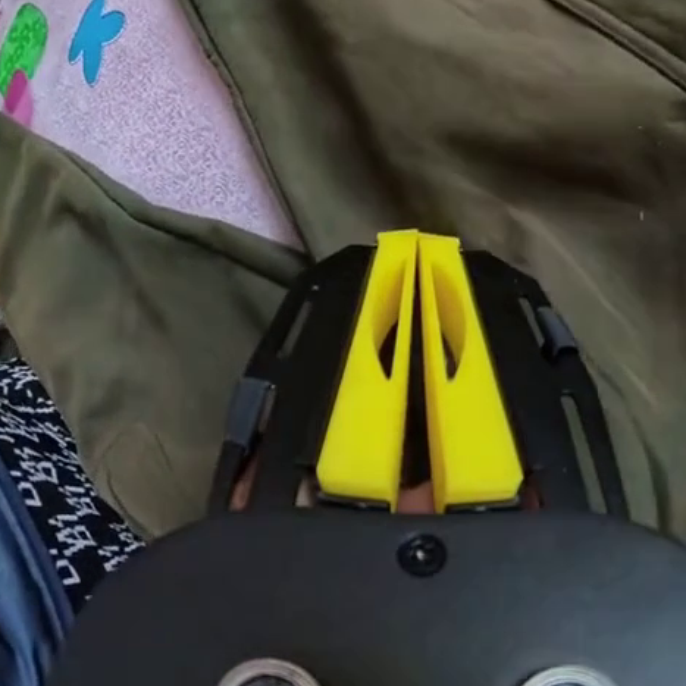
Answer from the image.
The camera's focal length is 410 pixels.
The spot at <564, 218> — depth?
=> 179 mm
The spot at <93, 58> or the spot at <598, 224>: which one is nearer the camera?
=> the spot at <598, 224>
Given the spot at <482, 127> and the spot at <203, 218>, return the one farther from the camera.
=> the spot at <203, 218>
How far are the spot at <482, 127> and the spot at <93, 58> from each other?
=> 432 mm
